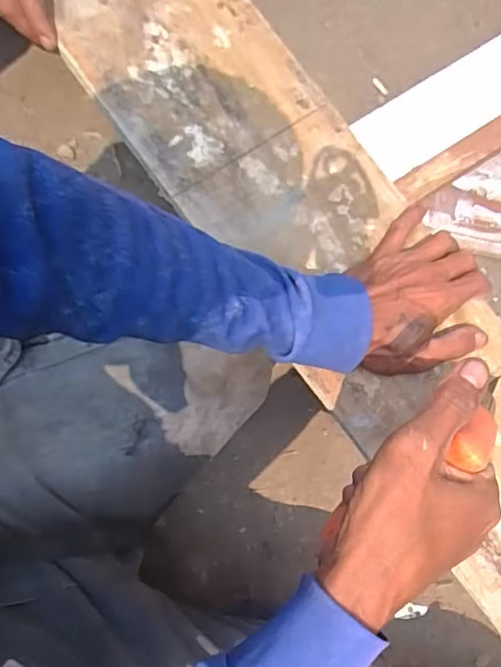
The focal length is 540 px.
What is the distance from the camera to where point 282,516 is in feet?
2.33

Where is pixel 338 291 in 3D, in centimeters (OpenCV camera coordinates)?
(7.5, -2.8, 43.9)

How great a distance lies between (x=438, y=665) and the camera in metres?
0.60

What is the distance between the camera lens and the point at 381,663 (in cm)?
47.7

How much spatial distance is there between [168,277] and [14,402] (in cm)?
23.4

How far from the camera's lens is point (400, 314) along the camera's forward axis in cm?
43.4

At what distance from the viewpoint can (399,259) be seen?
45.8 cm

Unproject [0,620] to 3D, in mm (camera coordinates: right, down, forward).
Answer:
(-184, 225, 433)

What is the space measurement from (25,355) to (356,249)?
297mm

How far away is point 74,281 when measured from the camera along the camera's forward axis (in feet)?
1.06

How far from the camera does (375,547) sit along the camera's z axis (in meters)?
0.24

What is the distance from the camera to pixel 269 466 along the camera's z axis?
0.74 meters

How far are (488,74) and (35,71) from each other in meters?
0.62

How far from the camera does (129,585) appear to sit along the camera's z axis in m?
0.49

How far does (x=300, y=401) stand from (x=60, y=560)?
0.38 metres

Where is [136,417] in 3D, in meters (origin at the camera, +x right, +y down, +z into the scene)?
(-0.099, 0.088, 0.542)
